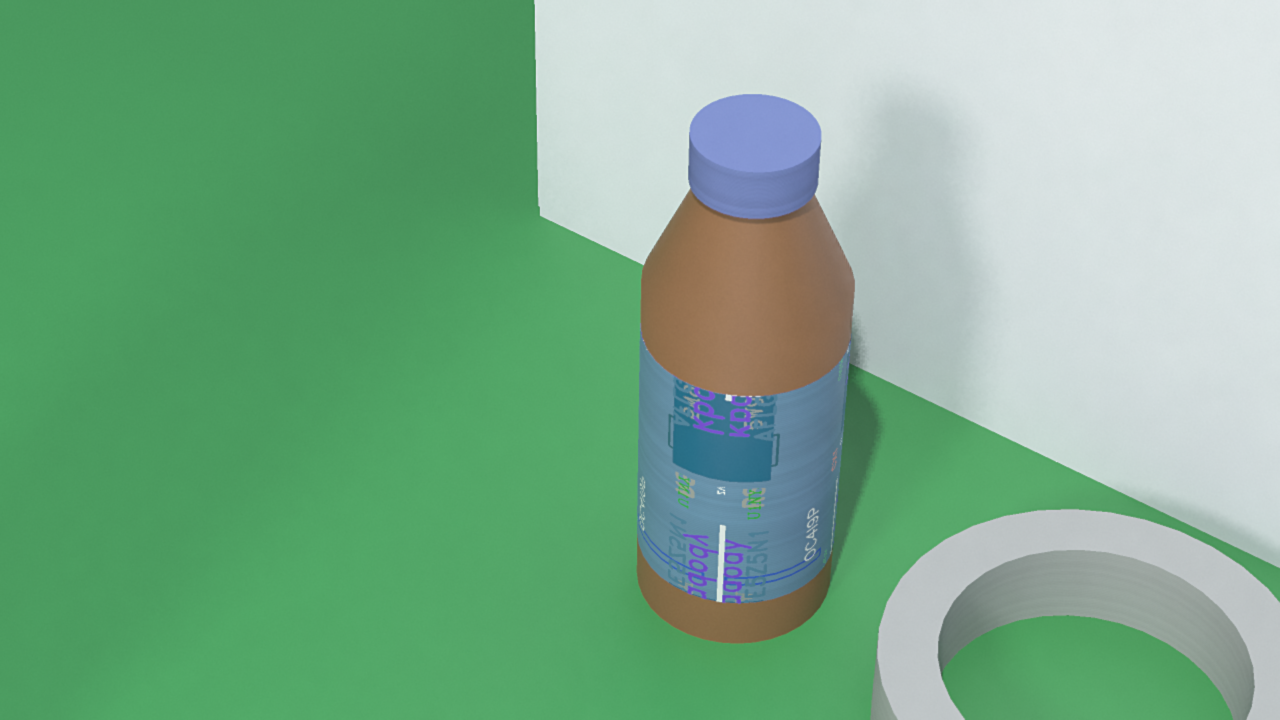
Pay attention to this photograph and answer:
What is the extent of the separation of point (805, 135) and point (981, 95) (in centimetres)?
8.9

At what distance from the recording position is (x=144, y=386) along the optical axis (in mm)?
736

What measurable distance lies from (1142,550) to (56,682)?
0.901 feet

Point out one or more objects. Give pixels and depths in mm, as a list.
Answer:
- bottle [743, 381]: 606 mm

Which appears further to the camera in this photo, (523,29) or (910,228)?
(523,29)

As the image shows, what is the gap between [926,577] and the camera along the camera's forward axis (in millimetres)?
650

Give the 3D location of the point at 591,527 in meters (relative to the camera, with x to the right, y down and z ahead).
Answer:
(-0.013, 0.045, 0.696)

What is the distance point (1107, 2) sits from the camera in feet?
2.042

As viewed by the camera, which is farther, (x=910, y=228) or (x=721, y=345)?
(x=910, y=228)

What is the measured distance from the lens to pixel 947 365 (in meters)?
0.723

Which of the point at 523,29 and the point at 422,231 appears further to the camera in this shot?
the point at 523,29

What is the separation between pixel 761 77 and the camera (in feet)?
2.318

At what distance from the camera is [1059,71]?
2.108 feet

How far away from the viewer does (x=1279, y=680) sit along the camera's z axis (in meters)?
0.625

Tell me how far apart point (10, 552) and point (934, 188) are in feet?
0.859

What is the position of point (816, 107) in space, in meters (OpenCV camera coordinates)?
(0.047, -0.068, 0.700)

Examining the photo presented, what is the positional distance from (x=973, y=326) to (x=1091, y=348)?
0.120ft

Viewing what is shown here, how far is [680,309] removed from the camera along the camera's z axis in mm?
603
